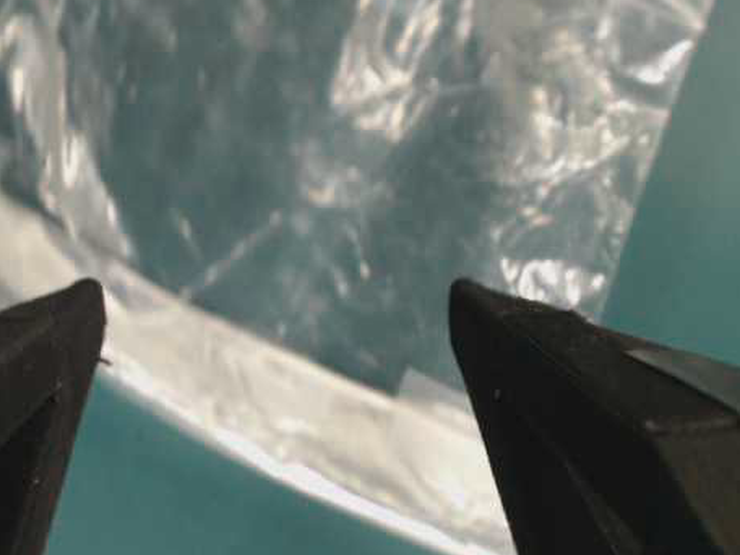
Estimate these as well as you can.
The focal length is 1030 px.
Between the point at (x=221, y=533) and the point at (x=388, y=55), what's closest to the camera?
The point at (x=221, y=533)

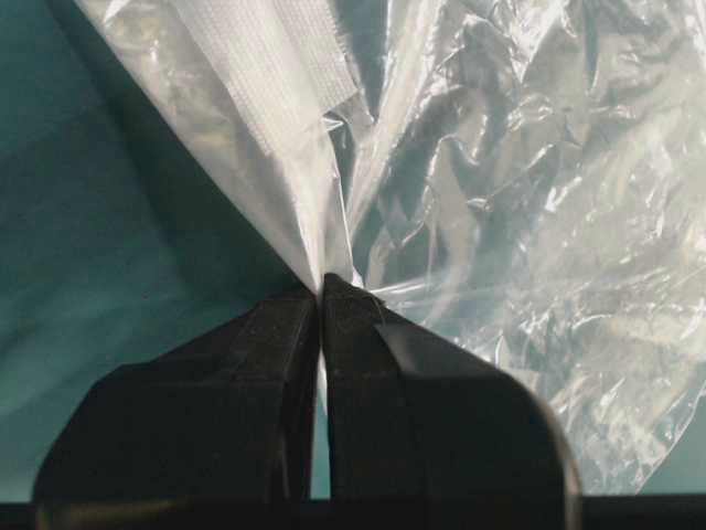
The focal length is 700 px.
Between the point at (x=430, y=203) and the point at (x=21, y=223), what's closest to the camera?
The point at (x=21, y=223)

